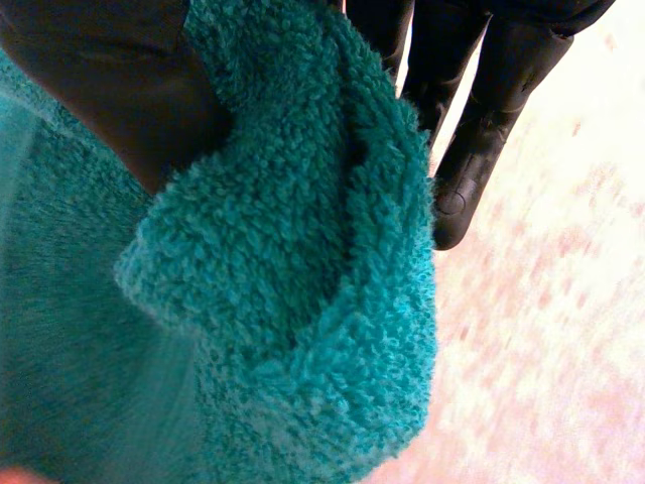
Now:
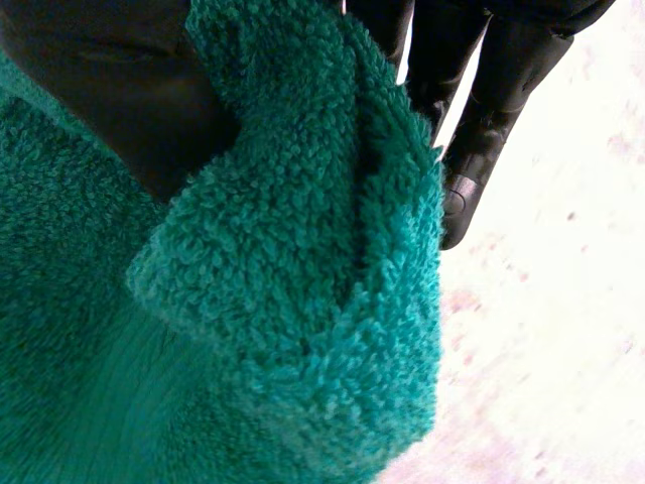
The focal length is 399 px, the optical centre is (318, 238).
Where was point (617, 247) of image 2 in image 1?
out of view
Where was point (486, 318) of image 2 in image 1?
[597, 257]
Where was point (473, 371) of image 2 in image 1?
[586, 312]
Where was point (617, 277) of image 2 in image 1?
out of view
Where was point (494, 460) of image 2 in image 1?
[615, 398]
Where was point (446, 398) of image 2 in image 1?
[560, 340]
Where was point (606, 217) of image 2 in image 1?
out of view
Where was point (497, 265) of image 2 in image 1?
[606, 202]
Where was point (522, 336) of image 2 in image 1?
[639, 273]
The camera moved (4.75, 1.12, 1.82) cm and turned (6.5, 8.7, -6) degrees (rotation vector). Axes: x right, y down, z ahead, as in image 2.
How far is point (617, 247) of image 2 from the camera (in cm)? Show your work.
Match in image 1: out of view, so can't triangulate
Depth by eye ≈ 61.5 cm
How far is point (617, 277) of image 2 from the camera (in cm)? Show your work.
Match in image 1: out of view, so can't triangulate
Depth by eye ≈ 60.4 cm
